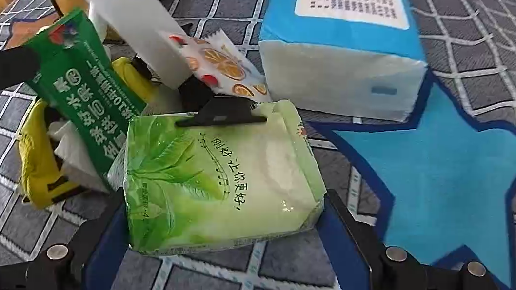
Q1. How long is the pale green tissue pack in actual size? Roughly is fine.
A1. 0.07 m

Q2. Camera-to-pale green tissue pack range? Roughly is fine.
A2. 0.10 m

